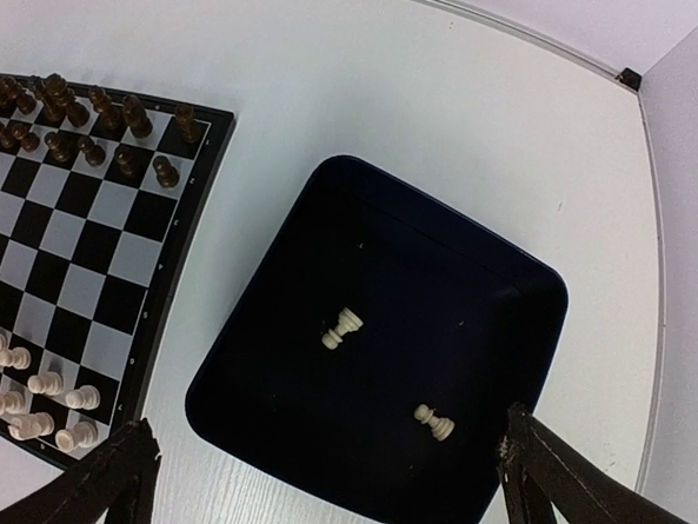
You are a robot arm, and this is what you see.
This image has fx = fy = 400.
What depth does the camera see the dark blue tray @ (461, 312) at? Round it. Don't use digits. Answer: Twenty-eight centimetres
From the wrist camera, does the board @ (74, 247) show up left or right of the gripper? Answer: Left
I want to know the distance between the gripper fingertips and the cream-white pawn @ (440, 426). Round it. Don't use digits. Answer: Eighteen centimetres
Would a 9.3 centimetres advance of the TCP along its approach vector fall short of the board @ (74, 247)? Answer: Yes
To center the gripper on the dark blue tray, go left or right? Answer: Right
